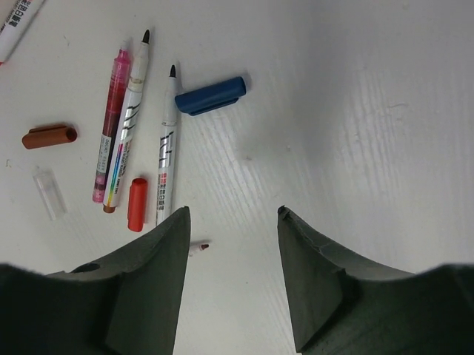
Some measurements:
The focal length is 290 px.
**If a gripper meant to grasp the leftmost of the brown cap at pixel [49, 137] or the blue cap at pixel [211, 95] in the image slipped onto the other one, which did it end up grasping? Answer in JSON.**
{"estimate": "the blue cap"}

**To stack the red cap at pixel [137, 205] on top of the brown cap at pixel [49, 137], which way across the picture must the red cap at pixel [137, 205] be moved, right or left? Answer in JSON.**
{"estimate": "left"}

**Would the red cap at pixel [137, 205] have to move leftward in the picture to reach its centre? Answer in JSON.**
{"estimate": "no"}

**Sliding a ruler held flat across the picture from its top edge downward, which of the blue cap at pixel [211, 95] or the red cap at pixel [137, 205] does the ruler reach first? Answer in JSON.**
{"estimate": "the blue cap"}

